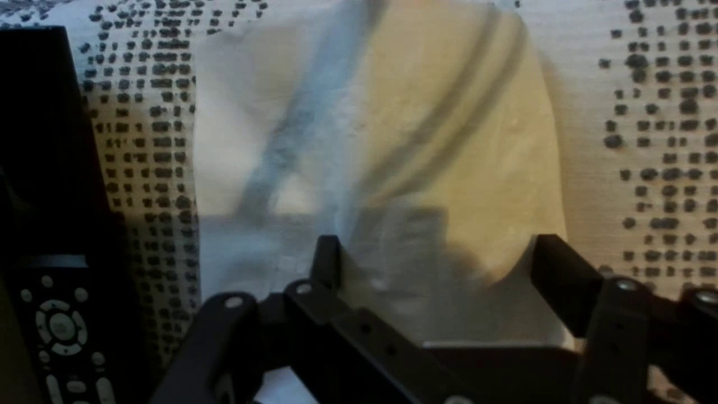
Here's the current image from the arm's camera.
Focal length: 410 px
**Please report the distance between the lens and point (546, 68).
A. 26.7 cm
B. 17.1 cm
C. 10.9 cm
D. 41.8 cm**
B. 17.1 cm

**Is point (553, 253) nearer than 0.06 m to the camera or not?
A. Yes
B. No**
B. No

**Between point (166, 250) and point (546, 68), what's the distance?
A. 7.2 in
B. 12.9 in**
A. 7.2 in

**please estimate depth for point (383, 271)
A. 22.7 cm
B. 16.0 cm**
B. 16.0 cm

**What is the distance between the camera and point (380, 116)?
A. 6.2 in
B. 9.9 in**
A. 6.2 in

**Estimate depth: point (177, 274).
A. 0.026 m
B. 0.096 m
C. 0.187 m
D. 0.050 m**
C. 0.187 m

